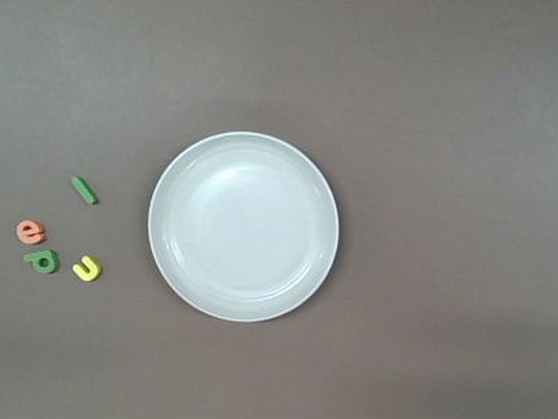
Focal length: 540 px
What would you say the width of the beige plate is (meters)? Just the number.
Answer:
0.200
